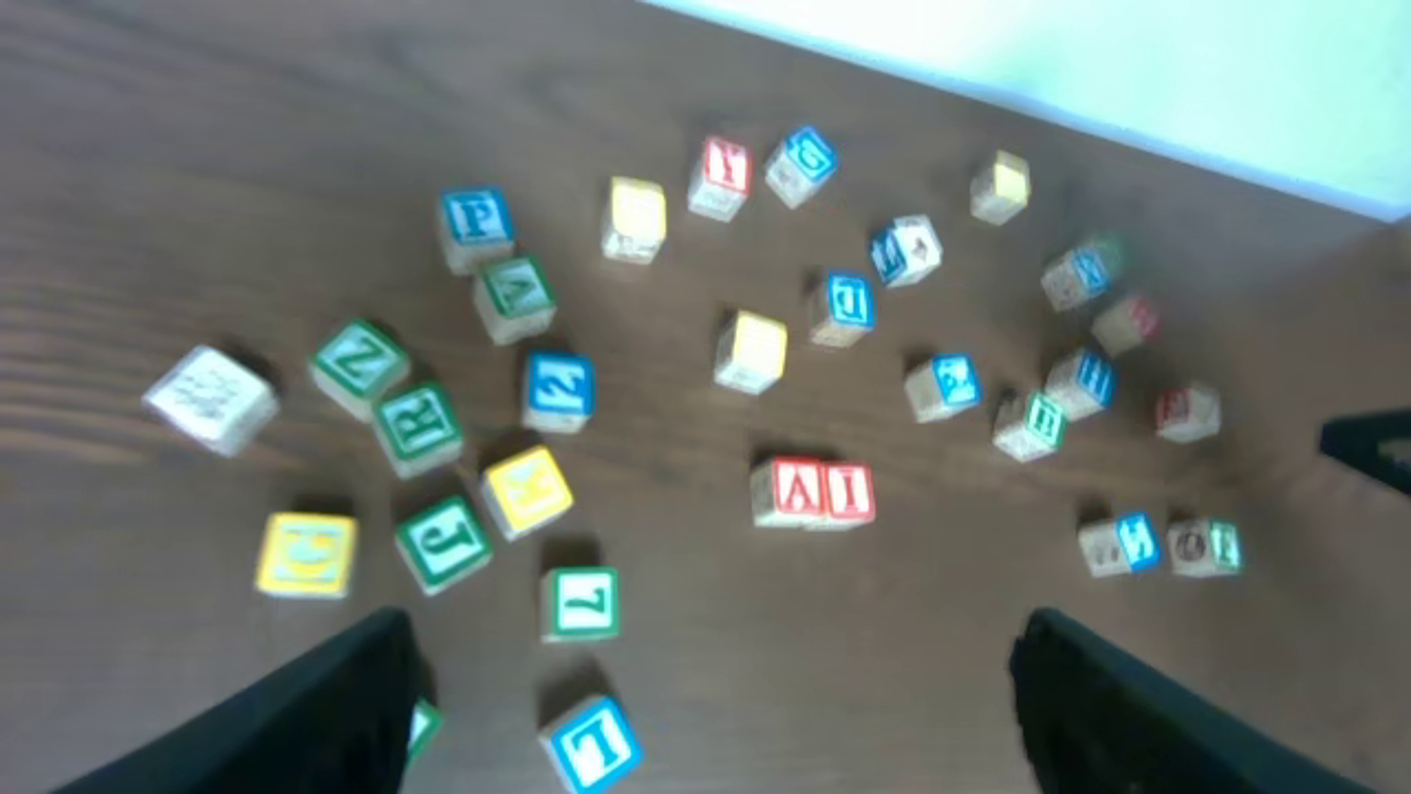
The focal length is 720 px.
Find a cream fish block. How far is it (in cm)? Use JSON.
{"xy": [752, 349], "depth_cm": 39.6}
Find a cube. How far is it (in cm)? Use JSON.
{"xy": [208, 398], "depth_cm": 28.7}
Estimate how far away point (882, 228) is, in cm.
51.0
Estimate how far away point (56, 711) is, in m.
0.261
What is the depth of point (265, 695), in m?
0.069
